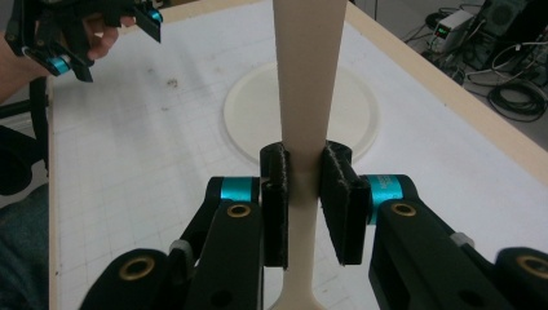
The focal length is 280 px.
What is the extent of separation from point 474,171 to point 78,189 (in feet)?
1.509

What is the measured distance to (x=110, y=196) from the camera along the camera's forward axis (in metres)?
0.314

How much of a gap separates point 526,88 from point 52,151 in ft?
5.876

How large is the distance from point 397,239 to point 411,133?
1.115 ft

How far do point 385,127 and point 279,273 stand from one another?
0.229m

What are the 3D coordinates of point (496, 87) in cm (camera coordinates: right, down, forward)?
(107.1, -32.4, 133.6)

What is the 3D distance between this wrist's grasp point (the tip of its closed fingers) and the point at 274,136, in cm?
23.5

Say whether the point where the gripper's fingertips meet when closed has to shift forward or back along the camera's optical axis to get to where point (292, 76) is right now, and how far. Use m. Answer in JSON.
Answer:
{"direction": "back", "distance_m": 0.035}

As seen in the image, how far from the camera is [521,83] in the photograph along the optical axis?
4.408ft

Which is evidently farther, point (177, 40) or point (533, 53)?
point (533, 53)

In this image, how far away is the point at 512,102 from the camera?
4.203 ft

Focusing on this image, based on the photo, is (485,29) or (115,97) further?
(485,29)

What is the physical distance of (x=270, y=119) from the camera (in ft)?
1.192

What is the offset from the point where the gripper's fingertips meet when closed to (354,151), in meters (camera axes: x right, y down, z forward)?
(0.086, -0.010, 0.217)

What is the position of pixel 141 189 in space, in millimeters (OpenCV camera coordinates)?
(-150, 40, 319)

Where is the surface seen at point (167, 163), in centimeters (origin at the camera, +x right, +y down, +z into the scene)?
(-12.9, 1.1, 34.0)

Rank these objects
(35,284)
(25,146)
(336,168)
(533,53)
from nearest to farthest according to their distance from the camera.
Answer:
1. (336,168)
2. (35,284)
3. (25,146)
4. (533,53)

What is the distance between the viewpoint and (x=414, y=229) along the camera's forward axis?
6.1cm

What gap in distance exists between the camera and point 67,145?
0.362m

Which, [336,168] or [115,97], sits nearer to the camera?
[336,168]

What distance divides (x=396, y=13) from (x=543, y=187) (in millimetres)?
1798

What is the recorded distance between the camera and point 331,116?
14.31 inches

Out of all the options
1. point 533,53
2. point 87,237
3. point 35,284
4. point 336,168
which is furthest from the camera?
point 533,53

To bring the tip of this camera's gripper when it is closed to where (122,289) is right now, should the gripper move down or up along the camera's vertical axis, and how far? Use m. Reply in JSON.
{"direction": "down", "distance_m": 0.017}

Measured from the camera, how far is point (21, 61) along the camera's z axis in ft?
1.124

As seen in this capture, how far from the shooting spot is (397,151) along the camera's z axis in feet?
1.126

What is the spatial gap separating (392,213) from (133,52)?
1.727 feet
